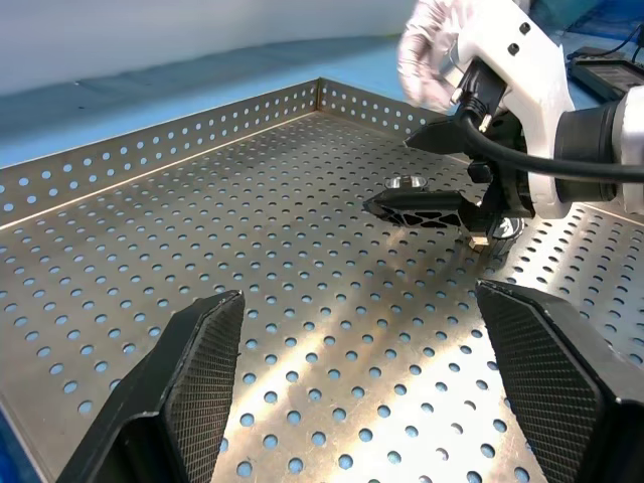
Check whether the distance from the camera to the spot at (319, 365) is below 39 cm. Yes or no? Yes
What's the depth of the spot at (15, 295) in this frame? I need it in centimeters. 22 cm
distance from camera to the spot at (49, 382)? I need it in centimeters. 18 cm
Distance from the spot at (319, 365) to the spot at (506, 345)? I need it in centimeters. 12 cm
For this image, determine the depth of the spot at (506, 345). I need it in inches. 4 in
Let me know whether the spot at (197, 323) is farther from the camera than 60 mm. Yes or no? Yes
